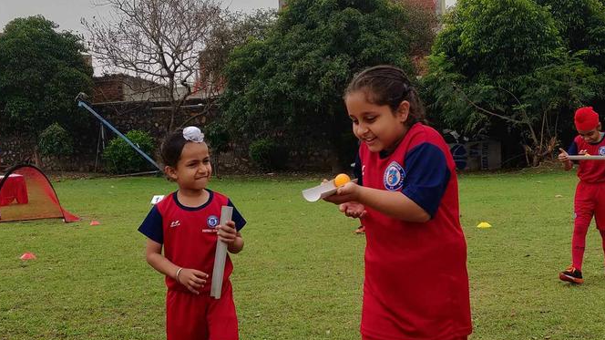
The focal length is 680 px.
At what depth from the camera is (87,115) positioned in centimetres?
3345

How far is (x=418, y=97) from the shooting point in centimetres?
304

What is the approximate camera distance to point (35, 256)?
9.81 m

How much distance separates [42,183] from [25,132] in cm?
2129

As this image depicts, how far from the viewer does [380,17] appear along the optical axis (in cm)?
2512

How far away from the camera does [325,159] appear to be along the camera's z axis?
29.7m

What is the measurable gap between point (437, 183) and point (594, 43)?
24.4m

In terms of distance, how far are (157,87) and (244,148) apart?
602 cm

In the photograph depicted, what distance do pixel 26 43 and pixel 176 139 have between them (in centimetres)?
3082

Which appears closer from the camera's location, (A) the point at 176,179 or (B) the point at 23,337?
(A) the point at 176,179

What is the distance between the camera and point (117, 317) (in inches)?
248

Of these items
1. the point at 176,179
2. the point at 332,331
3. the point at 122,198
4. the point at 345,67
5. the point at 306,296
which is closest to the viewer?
the point at 176,179

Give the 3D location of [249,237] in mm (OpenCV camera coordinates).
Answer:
(-821, 1053, 10843)

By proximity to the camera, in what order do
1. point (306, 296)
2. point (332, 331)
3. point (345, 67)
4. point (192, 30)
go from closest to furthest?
point (332, 331) < point (306, 296) < point (345, 67) < point (192, 30)

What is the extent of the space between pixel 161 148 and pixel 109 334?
2.27m

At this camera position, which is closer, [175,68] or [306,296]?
[306,296]

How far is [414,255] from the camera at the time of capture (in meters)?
2.83

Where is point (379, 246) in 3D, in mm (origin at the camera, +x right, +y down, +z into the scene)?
(333, 331, 2942)

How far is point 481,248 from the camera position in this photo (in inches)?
351

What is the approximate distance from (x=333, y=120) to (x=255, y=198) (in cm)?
864

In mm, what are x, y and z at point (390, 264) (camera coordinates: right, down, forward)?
(373, 402, 2880)

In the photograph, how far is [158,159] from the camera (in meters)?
31.3

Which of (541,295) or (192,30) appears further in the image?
(192,30)
